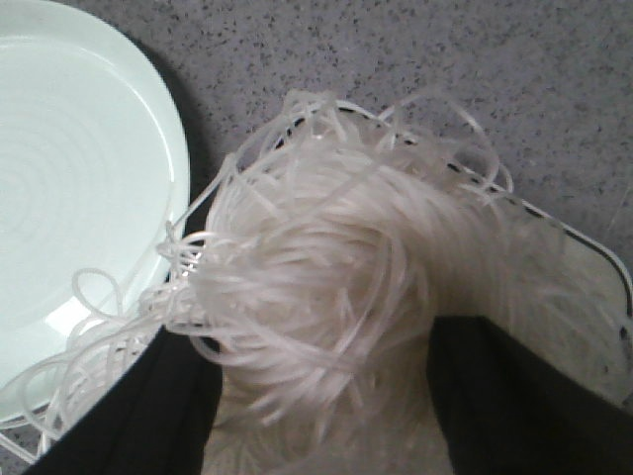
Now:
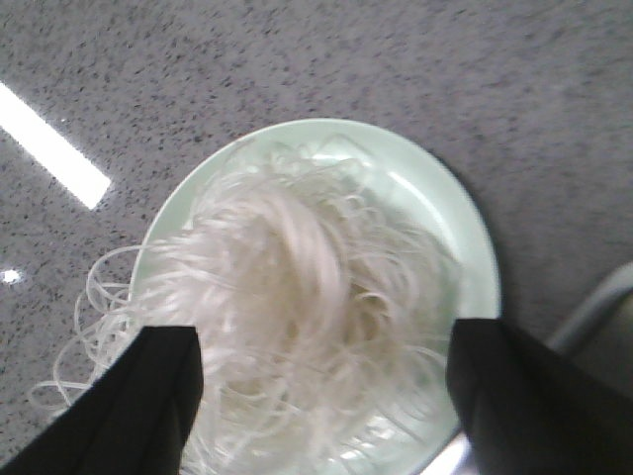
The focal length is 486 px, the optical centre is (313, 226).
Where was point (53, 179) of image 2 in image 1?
out of view
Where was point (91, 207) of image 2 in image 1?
out of view
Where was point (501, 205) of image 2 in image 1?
[195, 73]
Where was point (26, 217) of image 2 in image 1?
out of view
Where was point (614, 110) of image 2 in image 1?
out of view
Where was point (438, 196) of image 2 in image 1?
[120, 62]
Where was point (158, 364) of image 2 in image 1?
on the gripper
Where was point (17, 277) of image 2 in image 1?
out of view
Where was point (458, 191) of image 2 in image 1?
[135, 51]
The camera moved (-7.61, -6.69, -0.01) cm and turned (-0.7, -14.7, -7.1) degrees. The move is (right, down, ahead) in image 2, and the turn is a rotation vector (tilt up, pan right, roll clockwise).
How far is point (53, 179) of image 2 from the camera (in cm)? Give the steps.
Same point in image 1: out of view, so can't triangulate
Depth ≈ 30.7 cm
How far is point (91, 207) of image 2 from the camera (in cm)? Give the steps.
Same point in image 1: out of view, so can't triangulate
Depth ≈ 29.6 cm
